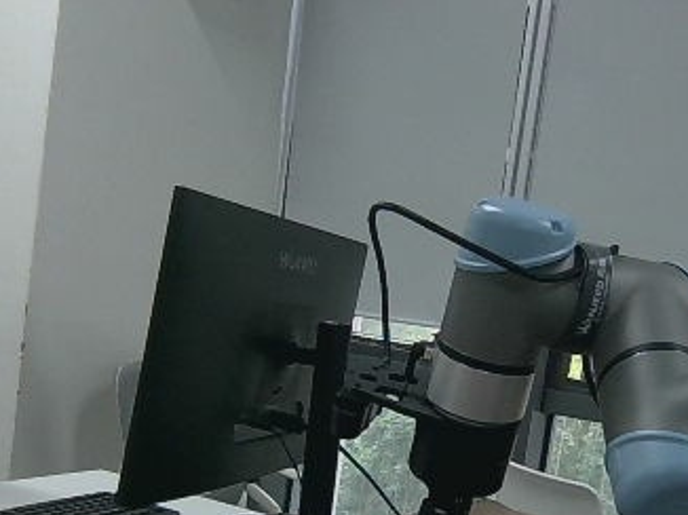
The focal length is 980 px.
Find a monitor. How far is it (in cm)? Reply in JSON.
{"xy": [252, 279], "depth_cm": 108.3}
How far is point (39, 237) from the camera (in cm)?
215.2
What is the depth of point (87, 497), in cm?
143.4
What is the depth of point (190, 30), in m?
2.468
